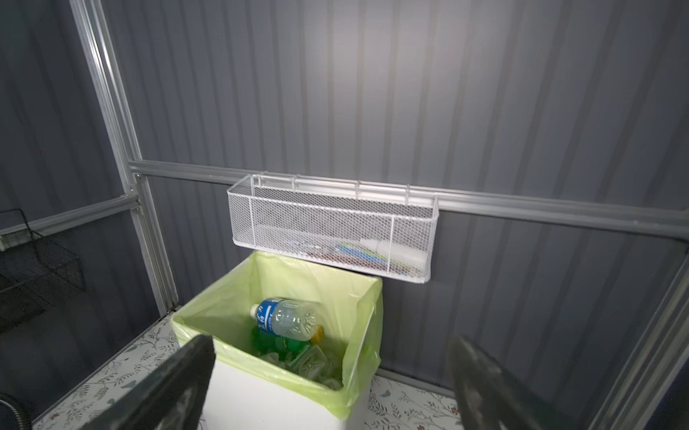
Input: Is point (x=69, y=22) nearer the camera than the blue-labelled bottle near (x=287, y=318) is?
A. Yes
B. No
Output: B
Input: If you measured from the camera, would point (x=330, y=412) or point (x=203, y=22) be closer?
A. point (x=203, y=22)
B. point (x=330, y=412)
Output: B
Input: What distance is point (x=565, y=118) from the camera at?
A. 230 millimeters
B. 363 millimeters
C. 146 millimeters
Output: B
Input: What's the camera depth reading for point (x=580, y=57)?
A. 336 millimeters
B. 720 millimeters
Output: A
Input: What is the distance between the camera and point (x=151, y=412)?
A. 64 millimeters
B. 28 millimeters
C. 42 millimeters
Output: A
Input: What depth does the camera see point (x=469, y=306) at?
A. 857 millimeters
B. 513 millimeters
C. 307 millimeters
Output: B
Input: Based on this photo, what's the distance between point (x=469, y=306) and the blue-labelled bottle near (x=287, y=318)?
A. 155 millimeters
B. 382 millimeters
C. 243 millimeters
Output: B
